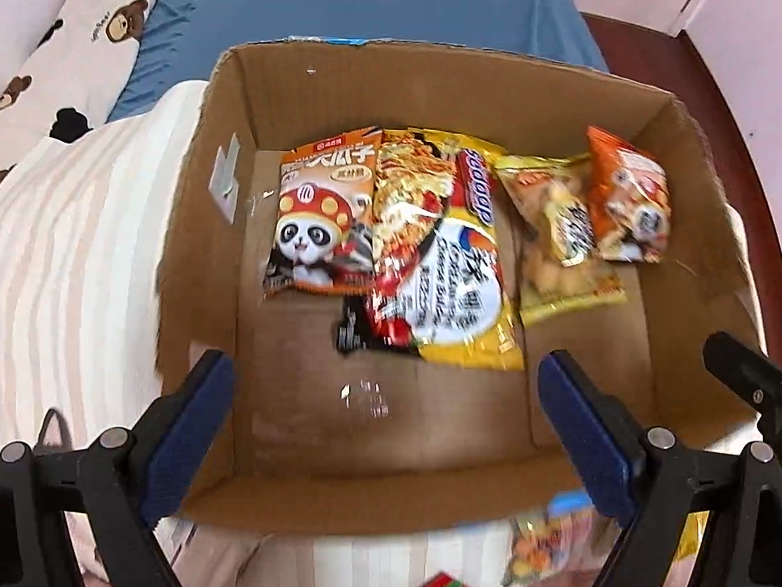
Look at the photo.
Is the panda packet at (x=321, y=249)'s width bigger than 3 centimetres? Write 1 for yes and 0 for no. 1
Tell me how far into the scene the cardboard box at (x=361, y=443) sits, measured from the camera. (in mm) Close to 234 millimetres.
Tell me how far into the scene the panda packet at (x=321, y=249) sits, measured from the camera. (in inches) Maybe 9.7 inches.
